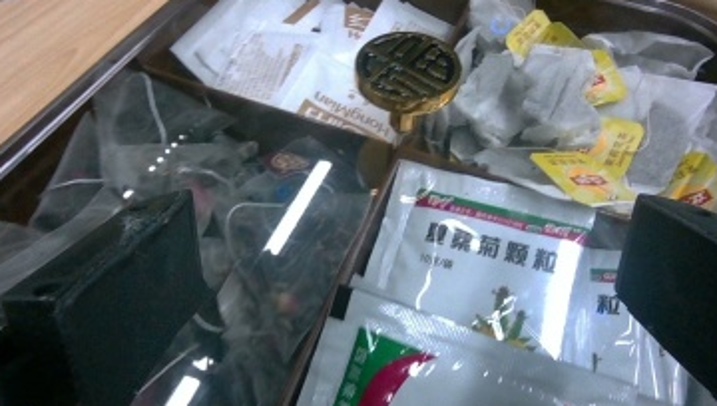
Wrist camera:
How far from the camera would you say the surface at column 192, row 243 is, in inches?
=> about 3.3 in
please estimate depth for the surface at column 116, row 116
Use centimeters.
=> about 17.1 cm
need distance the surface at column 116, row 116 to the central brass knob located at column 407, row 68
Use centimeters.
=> about 11.8 cm
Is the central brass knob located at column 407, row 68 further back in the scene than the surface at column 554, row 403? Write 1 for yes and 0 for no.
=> 1
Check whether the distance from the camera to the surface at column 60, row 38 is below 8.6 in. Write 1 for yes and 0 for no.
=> 0
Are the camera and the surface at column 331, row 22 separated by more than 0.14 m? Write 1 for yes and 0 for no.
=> 1
